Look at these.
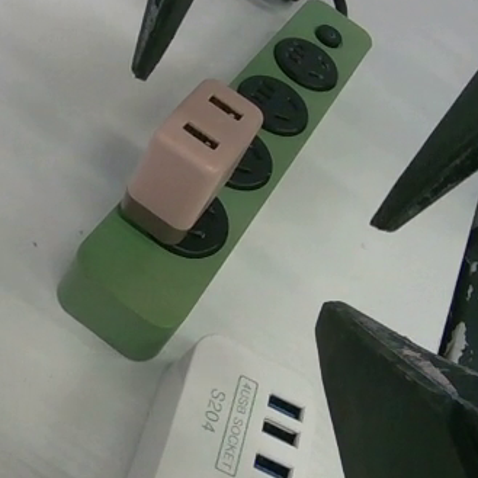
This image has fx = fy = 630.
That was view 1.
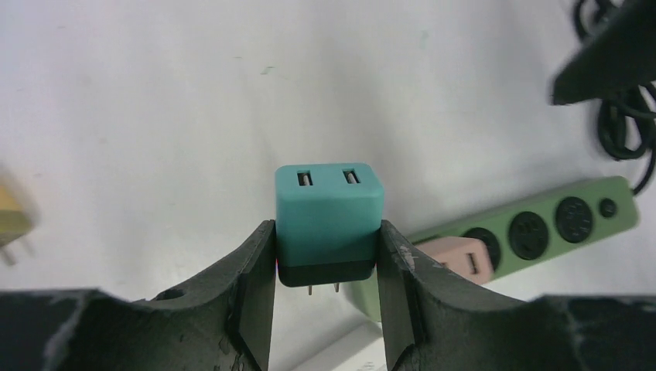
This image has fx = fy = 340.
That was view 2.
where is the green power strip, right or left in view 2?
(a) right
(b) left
(a)
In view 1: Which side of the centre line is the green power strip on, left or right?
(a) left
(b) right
(a)
